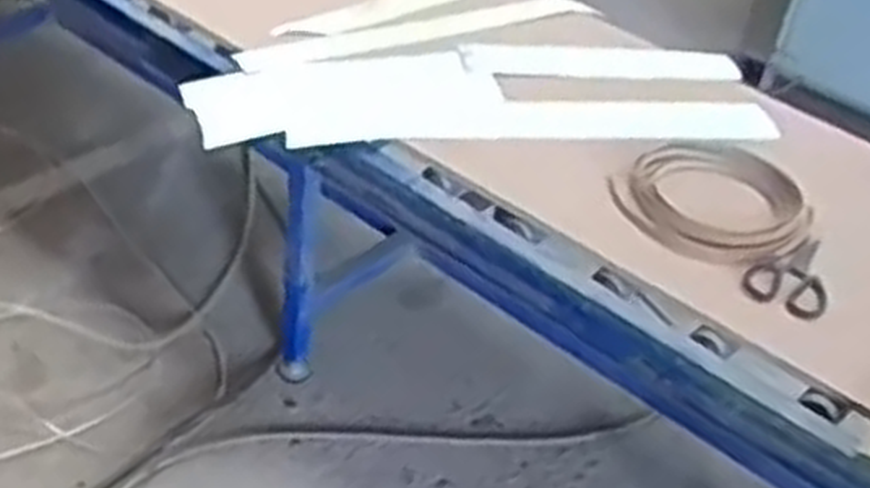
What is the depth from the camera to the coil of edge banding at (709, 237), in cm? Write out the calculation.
Edge pixels: (616, 204), (810, 205)
True span across the line of sight ≈ 29.5 cm
Span in pixels = √((810 − 616)² + (205 − 204)²) = 194 px
Focal length ≈ 1130 px
Depth = focal length × true span / span in pixels = 1130 × 29.5 / 194 = 171.8 cm
